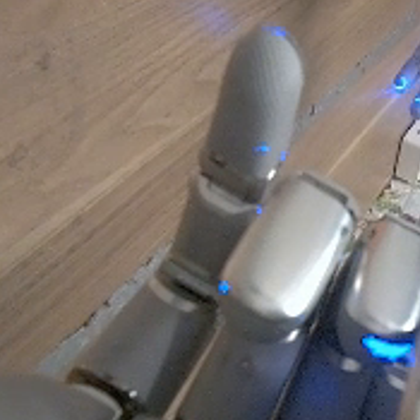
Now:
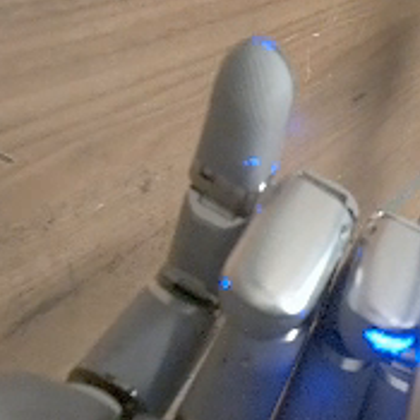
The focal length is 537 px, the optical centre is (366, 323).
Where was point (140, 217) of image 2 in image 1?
[41, 99]
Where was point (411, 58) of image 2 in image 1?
out of view
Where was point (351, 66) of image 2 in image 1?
out of view
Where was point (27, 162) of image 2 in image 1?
out of view
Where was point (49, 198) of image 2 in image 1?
out of view
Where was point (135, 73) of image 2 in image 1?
out of view
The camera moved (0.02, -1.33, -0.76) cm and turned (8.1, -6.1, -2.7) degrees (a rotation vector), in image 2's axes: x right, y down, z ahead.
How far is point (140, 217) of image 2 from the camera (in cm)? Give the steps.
Same point in image 1: (41, 99)
Lens distortion: small, but non-square pixels can throw off triangulation
Estimated depth: about 28.4 cm
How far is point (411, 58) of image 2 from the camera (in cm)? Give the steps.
Same point in image 1: out of view, so can't triangulate
Estimated depth: about 50.2 cm
